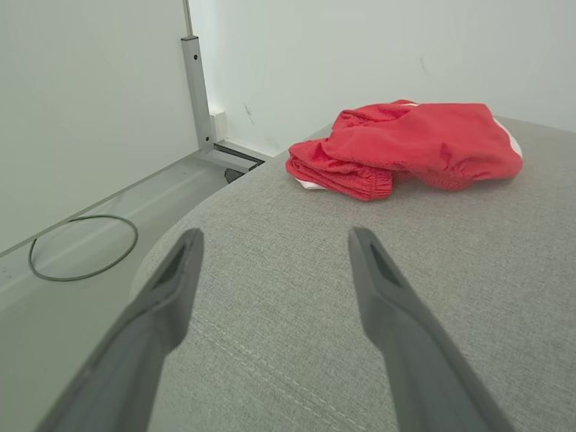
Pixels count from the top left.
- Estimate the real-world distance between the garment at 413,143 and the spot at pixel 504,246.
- 104 mm
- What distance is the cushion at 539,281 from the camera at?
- 242 mm
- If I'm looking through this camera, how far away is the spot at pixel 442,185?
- 309 mm
